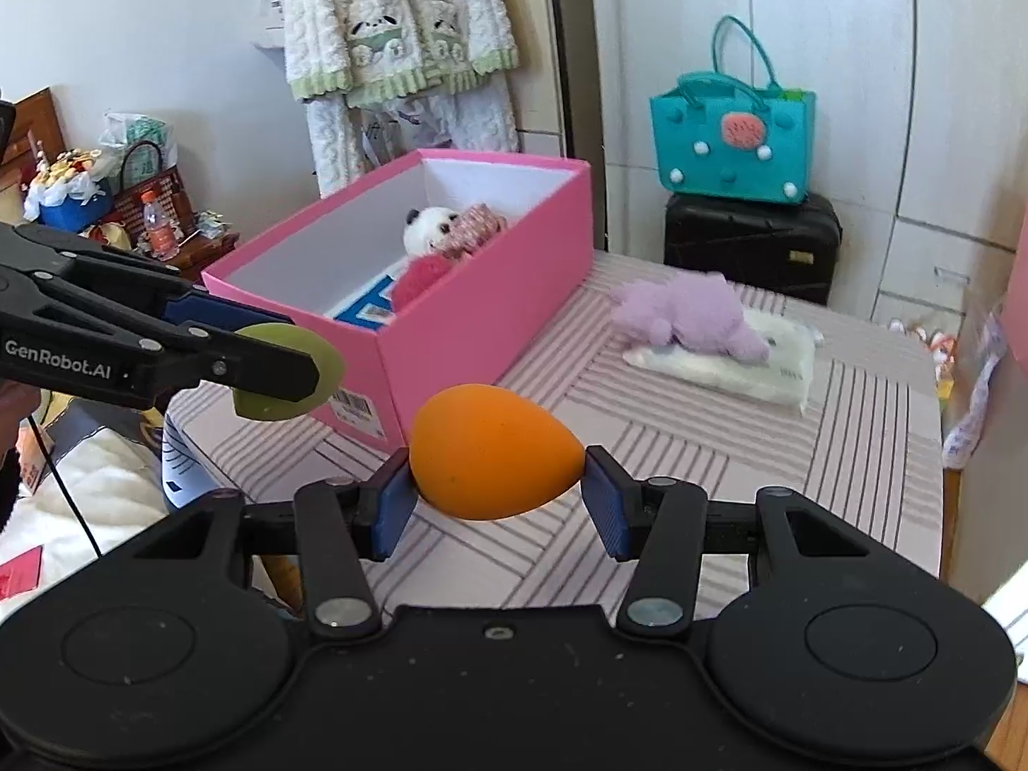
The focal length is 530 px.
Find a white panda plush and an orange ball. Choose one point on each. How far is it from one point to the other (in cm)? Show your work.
White panda plush: pixel (426, 226), depth: about 46.9 cm
Orange ball: pixel (489, 453), depth: about 12.9 cm
Gap in the image plane: about 14.7 cm
Depth gap = 46.9 - 12.9 = 34.0 cm
Total distance = sqrt(gap in the image plane^2 + depth gap^2) = sqrt(14.7^2 + 34.0^2) = 37.0 cm
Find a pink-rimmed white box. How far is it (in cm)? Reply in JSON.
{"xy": [465, 332], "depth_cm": 34.1}
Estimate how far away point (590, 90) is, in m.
1.26
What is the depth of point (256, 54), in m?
1.33
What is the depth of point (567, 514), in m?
0.29
